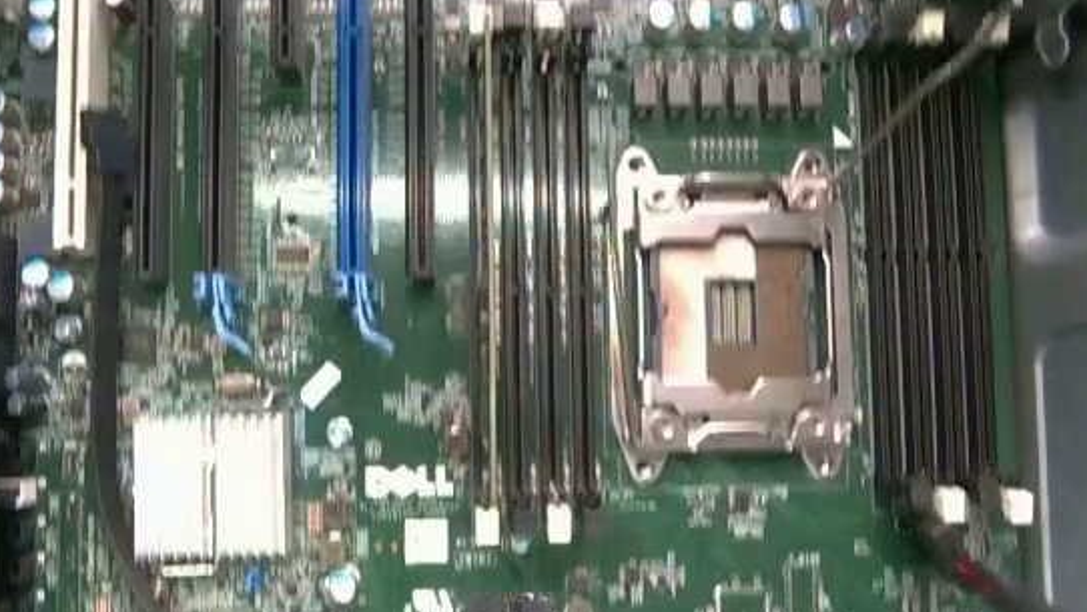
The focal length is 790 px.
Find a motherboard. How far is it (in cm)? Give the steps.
Position in the image: (516, 297)
Edge pixels: (21, 344), (1007, 318)
Size in the image = sqrt((1007 - 21)^2 + (344 - 318)^2) = 986 px
True size: about 30.8 cm
Distance from the camera = focal length * true size / size in the image = 790 * 30.8 / 986 = 24.7 cm
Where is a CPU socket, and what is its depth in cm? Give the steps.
Position in the image: (731, 336)
Edge pixels: (728, 173), (734, 450)
Size in the image = sqrt((734 - 728)^2 + (450 - 173)^2) = 277 px
True size: about 8.5 cm
Distance from the camera = focal length * true size / size in the image = 790 * 8.5 / 277 = 24.2 cm
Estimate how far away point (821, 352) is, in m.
0.244
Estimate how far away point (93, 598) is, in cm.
23.6
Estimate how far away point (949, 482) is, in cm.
23.4
